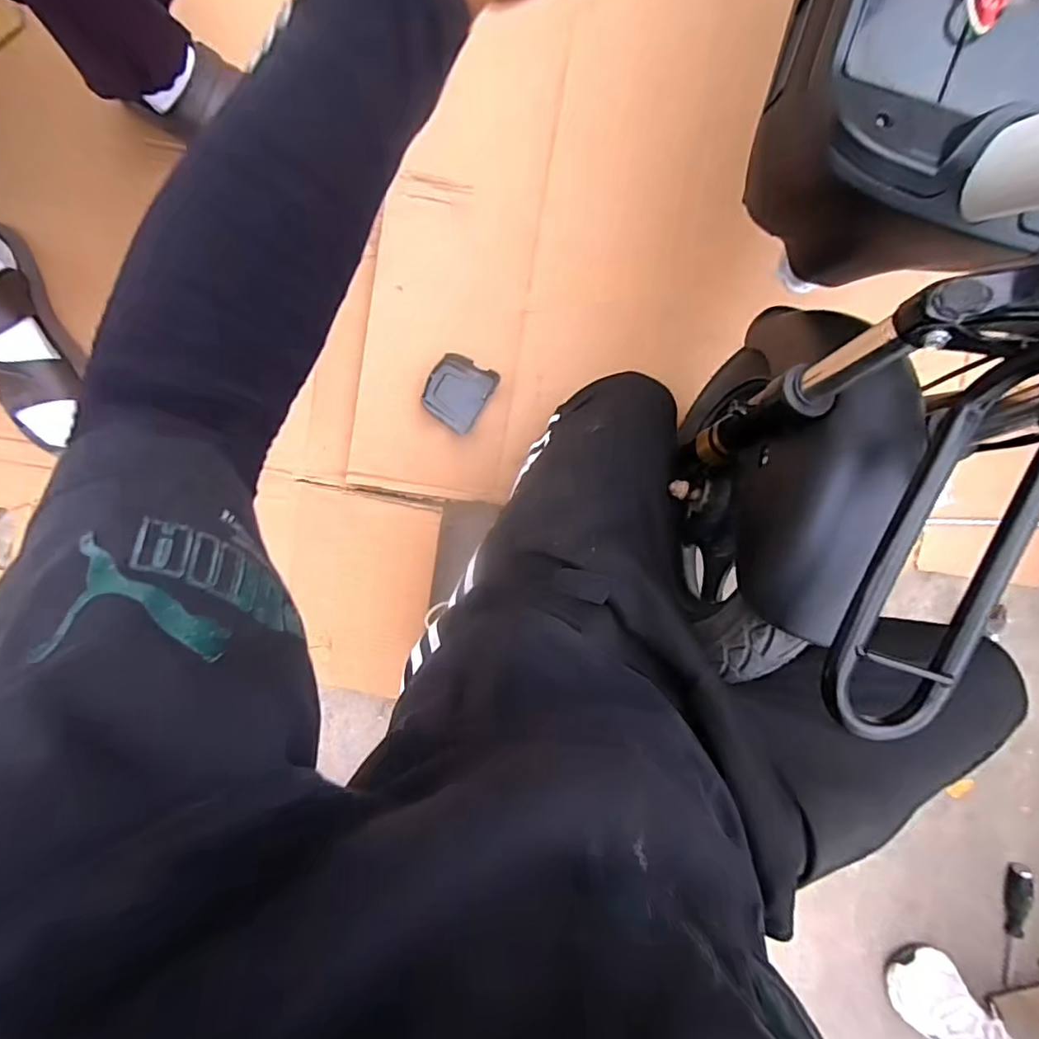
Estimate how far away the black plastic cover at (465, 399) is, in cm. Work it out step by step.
Opposite edges: (473, 362), (438, 422)
Physical size: about 9.0 cm
Size in pixels = sqrt((473 - 438)^2 + (422 - 362)^2) = 69 px
Focal length: about 570 px
Distance = focal length * physical size / size in pixels = 570 * 9.0 / 69 = 74.3 cm
